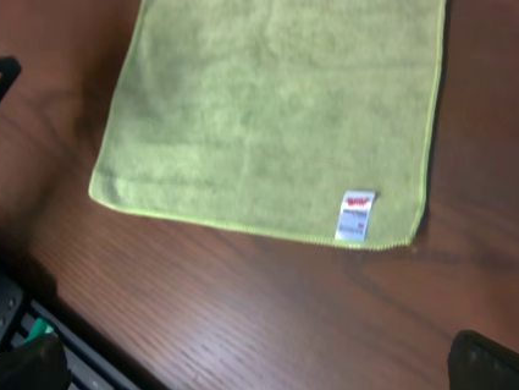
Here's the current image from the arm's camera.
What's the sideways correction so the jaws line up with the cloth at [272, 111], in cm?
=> right by 1.6 cm
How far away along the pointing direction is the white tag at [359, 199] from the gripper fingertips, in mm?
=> approximately 205 mm
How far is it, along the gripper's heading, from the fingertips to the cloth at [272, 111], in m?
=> approximately 0.278 m
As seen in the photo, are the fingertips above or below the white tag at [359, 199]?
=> below
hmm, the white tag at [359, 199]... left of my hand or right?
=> right
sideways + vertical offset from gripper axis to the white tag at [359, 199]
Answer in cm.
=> right by 8.0 cm, then down by 4.0 cm
